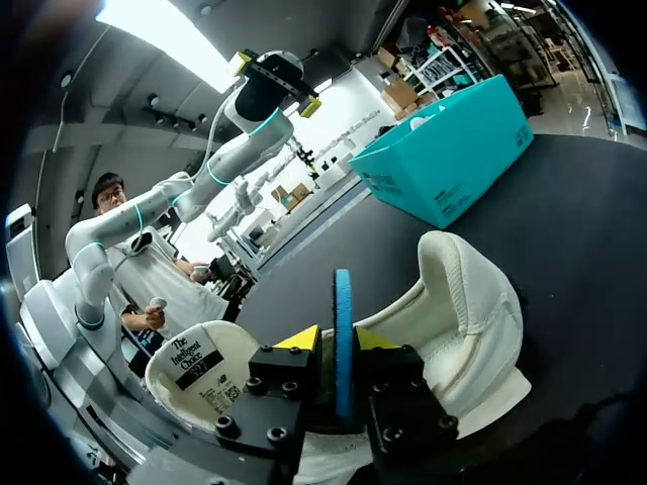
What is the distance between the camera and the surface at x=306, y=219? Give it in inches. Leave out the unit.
52.6
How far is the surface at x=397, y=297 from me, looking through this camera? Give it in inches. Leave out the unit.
9.8
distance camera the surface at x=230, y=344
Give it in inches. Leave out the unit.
3.8
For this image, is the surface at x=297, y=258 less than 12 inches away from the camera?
no
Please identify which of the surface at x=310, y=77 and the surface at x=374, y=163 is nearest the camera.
surface at x=374, y=163
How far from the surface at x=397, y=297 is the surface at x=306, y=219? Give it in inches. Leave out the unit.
45.1
